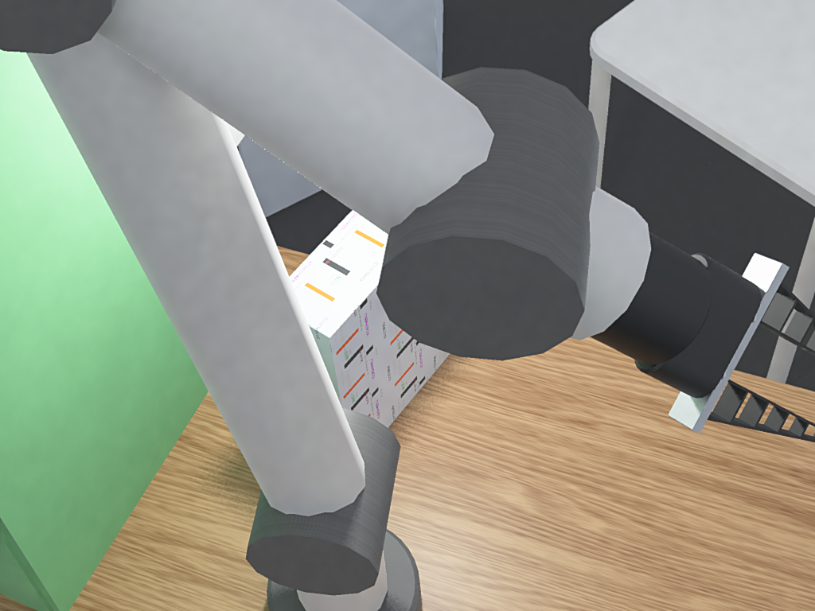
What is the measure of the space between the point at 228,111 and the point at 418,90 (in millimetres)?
83

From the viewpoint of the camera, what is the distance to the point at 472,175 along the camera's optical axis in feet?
1.96

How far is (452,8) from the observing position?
257.7 centimetres

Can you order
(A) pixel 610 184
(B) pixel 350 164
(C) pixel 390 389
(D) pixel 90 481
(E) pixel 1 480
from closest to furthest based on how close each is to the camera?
(B) pixel 350 164 < (E) pixel 1 480 < (D) pixel 90 481 < (C) pixel 390 389 < (A) pixel 610 184

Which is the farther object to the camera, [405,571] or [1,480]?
[405,571]

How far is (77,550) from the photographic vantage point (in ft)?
3.63

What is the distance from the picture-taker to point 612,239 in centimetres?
63.8

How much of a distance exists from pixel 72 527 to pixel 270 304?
0.42 meters

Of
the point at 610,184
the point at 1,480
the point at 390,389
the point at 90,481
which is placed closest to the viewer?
the point at 1,480

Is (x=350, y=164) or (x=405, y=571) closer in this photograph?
(x=350, y=164)

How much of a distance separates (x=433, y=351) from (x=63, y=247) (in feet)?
1.29

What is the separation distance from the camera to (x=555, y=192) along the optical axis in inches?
23.73

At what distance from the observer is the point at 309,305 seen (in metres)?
1.04

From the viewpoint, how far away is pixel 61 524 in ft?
3.50

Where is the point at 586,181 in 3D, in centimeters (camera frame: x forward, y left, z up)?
(62.9, -8.3, 5.8)

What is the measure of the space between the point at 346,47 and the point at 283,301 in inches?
8.78

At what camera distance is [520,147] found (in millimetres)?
607

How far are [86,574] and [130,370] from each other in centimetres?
18.5

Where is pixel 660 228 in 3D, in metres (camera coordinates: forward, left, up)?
(2.237, -0.419, 0.127)

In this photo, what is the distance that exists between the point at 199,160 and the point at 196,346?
0.479ft

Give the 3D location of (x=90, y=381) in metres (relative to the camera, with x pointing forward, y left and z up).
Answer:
(1.037, 0.243, -0.058)

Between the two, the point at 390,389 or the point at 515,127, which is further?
the point at 390,389

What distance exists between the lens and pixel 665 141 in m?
2.35
